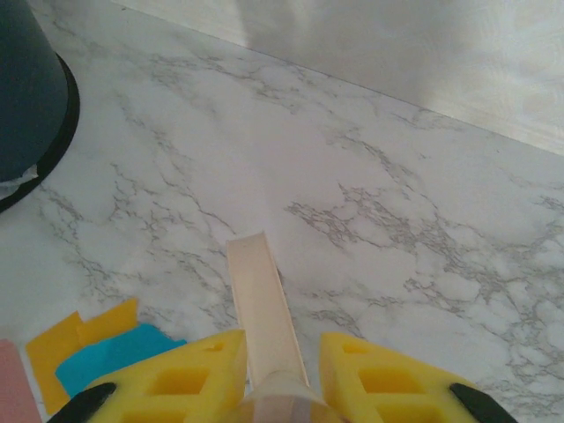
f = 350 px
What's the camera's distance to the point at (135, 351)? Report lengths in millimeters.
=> 238
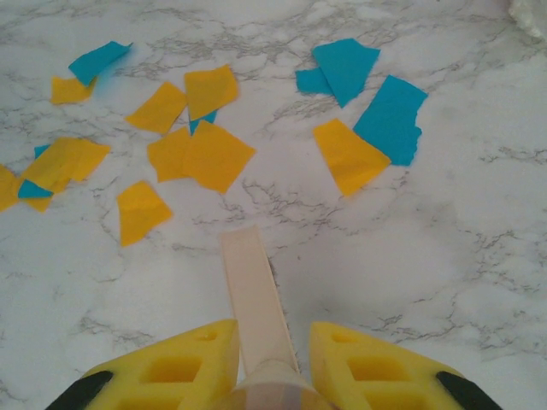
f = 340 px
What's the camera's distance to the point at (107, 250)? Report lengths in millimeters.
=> 301
